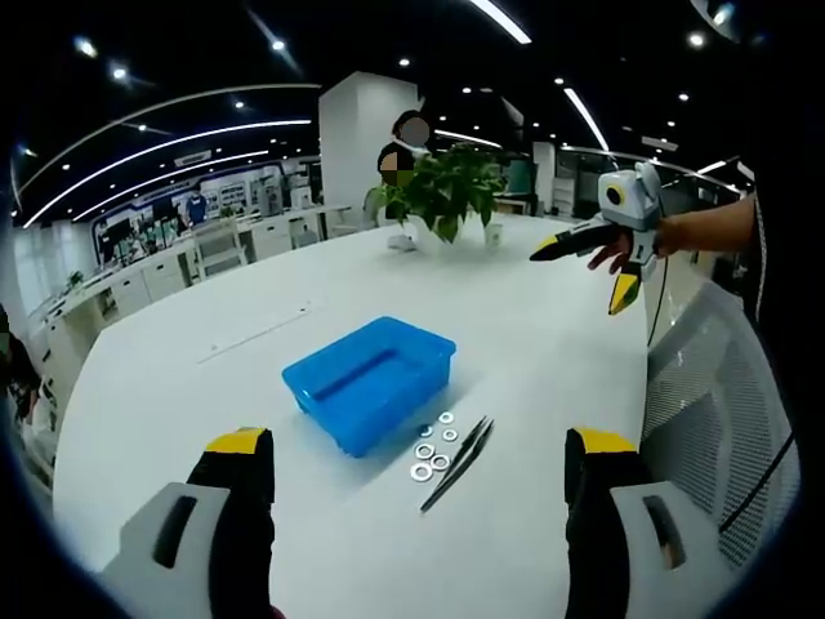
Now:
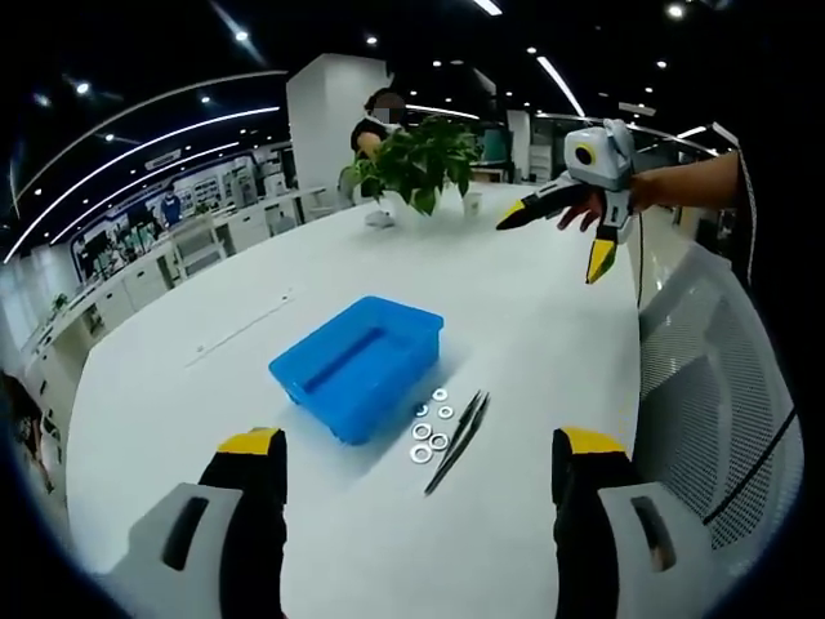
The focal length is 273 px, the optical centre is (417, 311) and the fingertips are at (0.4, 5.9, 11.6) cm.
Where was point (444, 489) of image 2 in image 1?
[442, 507]
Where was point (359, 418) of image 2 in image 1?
[364, 432]
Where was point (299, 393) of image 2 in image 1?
[308, 402]
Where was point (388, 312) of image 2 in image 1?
[403, 334]
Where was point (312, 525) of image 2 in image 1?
[308, 530]
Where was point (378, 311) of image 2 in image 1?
[393, 332]
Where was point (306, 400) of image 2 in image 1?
[314, 409]
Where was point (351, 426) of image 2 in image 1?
[356, 439]
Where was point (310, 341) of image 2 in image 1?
[324, 353]
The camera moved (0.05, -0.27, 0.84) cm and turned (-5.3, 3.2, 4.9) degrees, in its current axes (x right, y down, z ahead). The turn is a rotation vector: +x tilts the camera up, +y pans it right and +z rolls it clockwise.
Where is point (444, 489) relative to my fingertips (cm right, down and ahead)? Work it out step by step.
Match in image 1: (442, 507)
Lens distortion: too large to triangulate
Estimated depth ≈ 18.8 cm
Right of the camera ≈ 2.2 cm
Down from the camera ≈ 14.6 cm
Offset = (right, down, depth) - fingertips = (2.2, 14.6, 18.8) - (0.4, 5.9, 11.6) = (1.8, 8.7, 7.2) cm
Between the fingers? no
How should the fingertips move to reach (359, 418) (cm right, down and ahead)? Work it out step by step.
Match in image 1: (364, 432)
Lens distortion: small
Corrected for the turn = (364, 432) rotated by (5.3, -3.2, -4.9) degrees = (360, 409)
Disparity in y = 409 - 418 = -9 px, too small to triangulate
Estimated depth ≈ 21.9 cm
Right of the camera ≈ -5.1 cm
Down from the camera ≈ 9.3 cm
Offset = (right, down, depth) - fingertips = (-5.1, 9.3, 21.9) - (0.4, 5.9, 11.6) = (-5.5, 3.4, 10.3) cm
Between the fingers? no
